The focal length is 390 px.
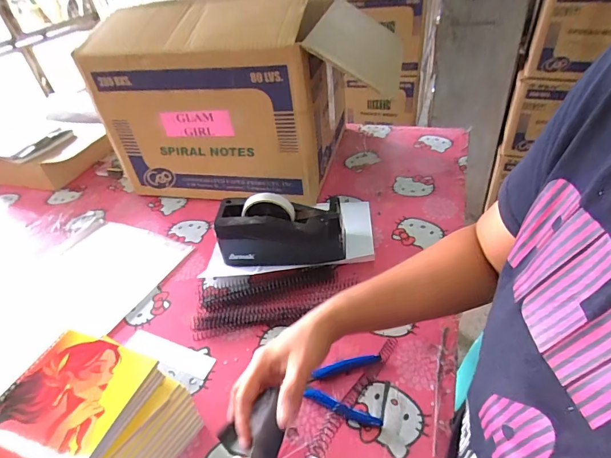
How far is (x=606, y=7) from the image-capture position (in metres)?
1.165

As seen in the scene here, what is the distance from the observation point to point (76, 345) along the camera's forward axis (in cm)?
46.5

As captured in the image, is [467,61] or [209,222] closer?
[209,222]

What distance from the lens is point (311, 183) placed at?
75.3 centimetres

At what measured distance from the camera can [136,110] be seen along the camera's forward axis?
0.706m

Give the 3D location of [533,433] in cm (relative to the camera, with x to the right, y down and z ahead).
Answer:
(12.5, 11.2, 21.3)

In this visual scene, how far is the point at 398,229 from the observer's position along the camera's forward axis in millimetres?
680

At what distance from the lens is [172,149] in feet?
2.448

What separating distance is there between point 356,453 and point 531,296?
288 mm

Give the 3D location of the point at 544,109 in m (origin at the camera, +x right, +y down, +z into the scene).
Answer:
(0.856, -0.428, 1.394)

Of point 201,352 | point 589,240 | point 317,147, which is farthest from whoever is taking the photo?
point 317,147

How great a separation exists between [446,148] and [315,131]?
0.347m

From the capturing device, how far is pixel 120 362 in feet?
1.461

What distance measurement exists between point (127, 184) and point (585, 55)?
1.425m

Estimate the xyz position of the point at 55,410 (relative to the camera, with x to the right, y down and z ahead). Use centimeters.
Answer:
(-26.2, 19.0, 40.9)

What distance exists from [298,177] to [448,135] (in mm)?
403

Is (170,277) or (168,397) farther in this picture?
(170,277)

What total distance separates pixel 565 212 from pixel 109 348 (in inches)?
18.62

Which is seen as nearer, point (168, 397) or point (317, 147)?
point (168, 397)

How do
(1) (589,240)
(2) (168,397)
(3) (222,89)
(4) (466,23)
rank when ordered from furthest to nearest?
1. (4) (466,23)
2. (3) (222,89)
3. (2) (168,397)
4. (1) (589,240)

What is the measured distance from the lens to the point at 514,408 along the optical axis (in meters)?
0.228

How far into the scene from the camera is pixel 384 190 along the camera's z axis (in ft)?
2.537

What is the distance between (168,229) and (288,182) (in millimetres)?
253
